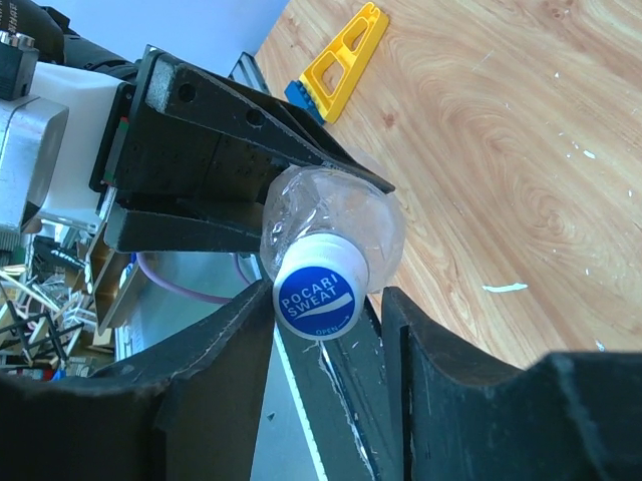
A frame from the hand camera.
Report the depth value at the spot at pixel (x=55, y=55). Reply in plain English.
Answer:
The z-distance from the camera to the spot at pixel (x=55, y=55) is 21.0 cm.
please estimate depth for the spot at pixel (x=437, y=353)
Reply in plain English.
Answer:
The spot at pixel (x=437, y=353) is at a depth of 8.2 cm.
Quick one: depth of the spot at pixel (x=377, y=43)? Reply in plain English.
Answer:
The camera's distance to the spot at pixel (x=377, y=43) comes out to 46.4 cm.
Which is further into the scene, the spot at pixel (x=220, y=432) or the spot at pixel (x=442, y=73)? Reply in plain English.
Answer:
Of the spot at pixel (x=220, y=432) and the spot at pixel (x=442, y=73), the more distant from the viewpoint is the spot at pixel (x=442, y=73).
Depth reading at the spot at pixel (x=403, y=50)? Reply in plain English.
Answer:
The camera sees the spot at pixel (x=403, y=50) at a depth of 43.4 cm.
